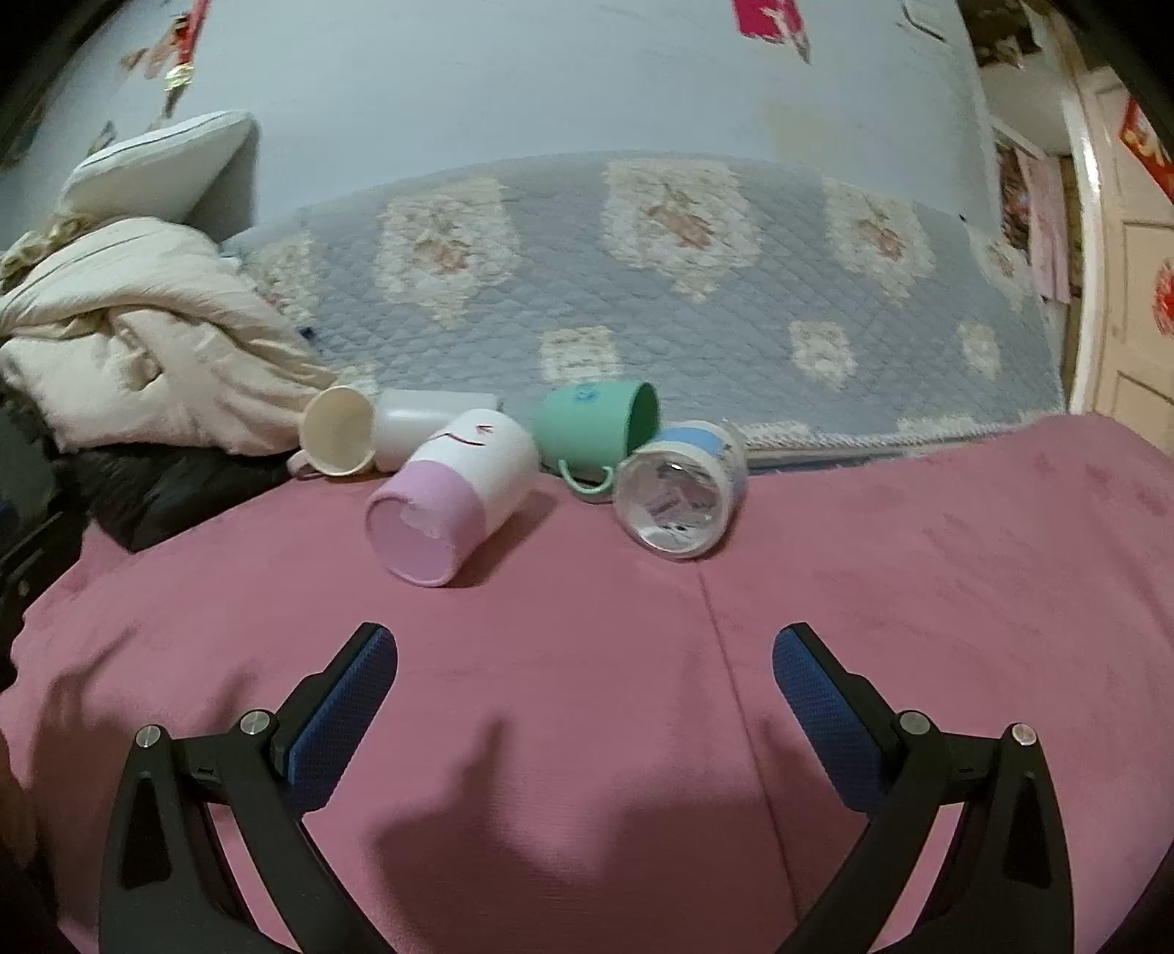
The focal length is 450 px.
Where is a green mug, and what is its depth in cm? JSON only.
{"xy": [595, 425], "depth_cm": 35.4}
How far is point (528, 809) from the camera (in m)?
0.137
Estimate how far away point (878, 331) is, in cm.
46.5
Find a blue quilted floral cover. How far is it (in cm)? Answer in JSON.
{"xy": [662, 272], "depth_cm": 47.5}
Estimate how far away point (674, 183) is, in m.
0.448
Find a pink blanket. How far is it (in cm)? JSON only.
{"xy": [917, 558], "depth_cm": 24.2}
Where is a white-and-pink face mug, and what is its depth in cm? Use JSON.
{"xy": [450, 494], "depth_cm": 23.5}
